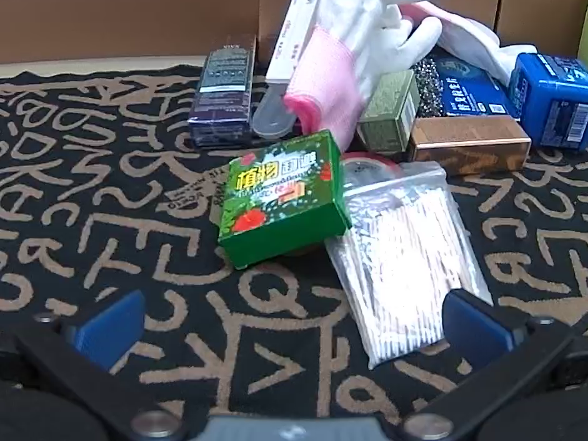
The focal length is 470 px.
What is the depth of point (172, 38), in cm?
41.8
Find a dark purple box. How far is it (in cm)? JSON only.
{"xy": [222, 91], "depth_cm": 31.5}
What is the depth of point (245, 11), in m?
0.40
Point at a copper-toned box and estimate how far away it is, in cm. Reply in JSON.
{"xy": [467, 143], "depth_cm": 26.4}
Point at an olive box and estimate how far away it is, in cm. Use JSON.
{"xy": [389, 110], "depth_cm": 25.5}
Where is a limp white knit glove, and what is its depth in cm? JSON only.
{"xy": [370, 22], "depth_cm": 26.4}
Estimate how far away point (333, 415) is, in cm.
16.1
